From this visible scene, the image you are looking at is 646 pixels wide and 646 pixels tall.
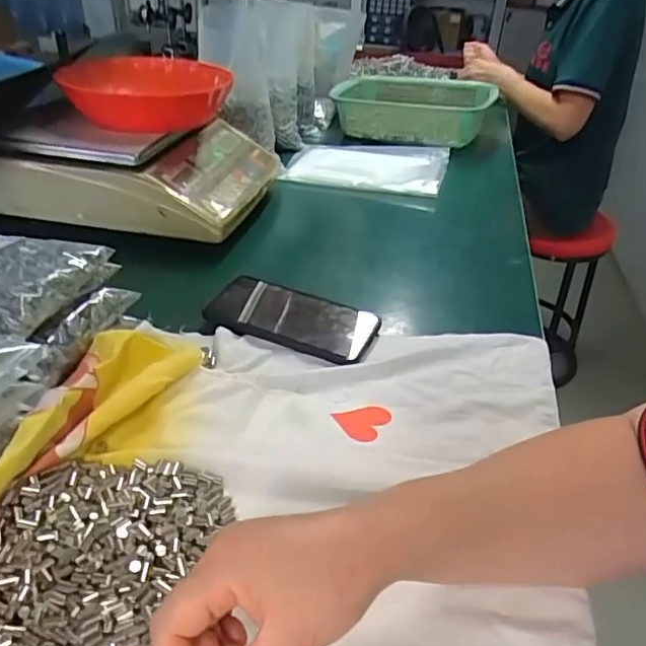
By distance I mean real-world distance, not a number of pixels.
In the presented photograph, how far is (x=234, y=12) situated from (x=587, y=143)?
85.3cm

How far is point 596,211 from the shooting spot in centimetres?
143.1

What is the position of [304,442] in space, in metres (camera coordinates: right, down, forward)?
(-0.014, 0.091, 0.427)

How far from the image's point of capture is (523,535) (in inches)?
11.09

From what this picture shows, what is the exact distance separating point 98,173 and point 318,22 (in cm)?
65.8

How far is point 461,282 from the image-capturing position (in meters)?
0.66

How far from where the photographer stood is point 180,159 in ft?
2.37

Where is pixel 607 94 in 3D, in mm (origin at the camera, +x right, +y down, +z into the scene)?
(623, -496, 1263)

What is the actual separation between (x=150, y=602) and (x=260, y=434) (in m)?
0.15

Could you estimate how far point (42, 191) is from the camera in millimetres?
678

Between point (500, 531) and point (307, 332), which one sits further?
point (307, 332)

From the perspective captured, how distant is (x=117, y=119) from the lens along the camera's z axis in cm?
70.1

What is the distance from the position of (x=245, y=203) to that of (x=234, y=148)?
0.368 feet

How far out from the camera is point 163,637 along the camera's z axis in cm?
22.9

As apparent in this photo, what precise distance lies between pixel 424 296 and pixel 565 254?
3.263ft

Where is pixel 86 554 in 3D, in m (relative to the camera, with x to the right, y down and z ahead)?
(-0.141, 0.139, 0.335)

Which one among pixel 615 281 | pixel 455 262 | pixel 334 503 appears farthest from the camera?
pixel 615 281

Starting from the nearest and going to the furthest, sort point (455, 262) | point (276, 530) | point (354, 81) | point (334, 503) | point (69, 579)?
point (276, 530), point (69, 579), point (334, 503), point (455, 262), point (354, 81)

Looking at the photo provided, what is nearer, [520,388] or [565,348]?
[520,388]

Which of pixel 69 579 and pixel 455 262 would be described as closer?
pixel 69 579

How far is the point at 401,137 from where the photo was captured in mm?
1034

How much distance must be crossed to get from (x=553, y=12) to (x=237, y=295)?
1.00 meters

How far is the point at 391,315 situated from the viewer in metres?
0.59
